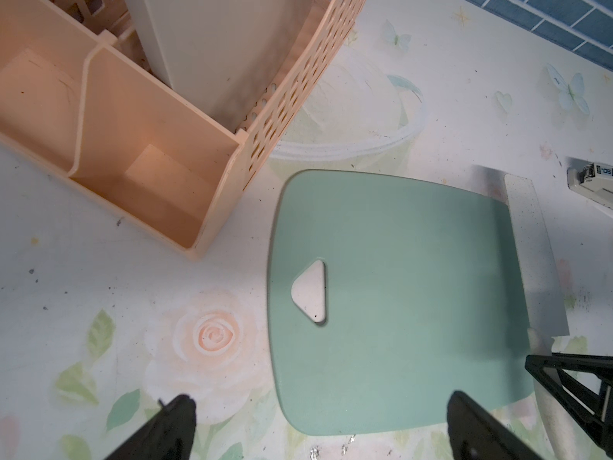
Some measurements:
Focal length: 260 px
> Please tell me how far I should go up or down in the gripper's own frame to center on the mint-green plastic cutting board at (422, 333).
down: 120 millimetres
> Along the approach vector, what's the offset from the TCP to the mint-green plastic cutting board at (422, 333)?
144 millimetres
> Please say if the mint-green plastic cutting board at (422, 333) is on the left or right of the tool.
right
